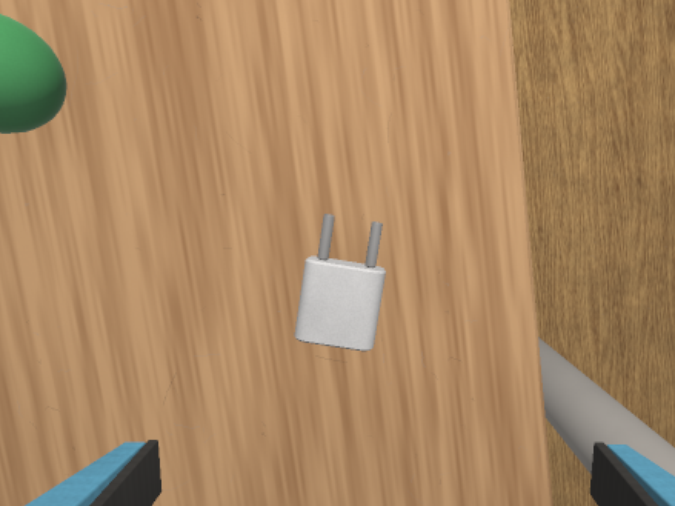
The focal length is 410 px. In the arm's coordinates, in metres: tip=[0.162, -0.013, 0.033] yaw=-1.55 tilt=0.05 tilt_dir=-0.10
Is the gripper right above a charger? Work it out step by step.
Charger: at (340, 296)
Where the gripper would land: (376, 338)
Offset right in the image ≈ -0.014 m
Offset up in the image ≈ 0.021 m
Image right, in the arm's axes = (cos(yaw), sin(yaw)) = (cos(-1.55), sin(-1.55)) = (0.021, -1.000)
Image up, in the arm's axes = (-sin(yaw), cos(yaw)) = (1.000, 0.021)
Move = offset right · image right + offset up · image up = -0.014 · (0.021, -1.000) + 0.021 · (1.000, 0.021) = (0.021, 0.014) m
Goal = tip + move = (0.162, -0.013) + (0.021, 0.014) = (0.183, 0.001) m
Distance to move = √(0.021² + 0.014²) = 0.025 m
Lined up (within 0.02 m)? 0.025 ≥ 0.02, so no
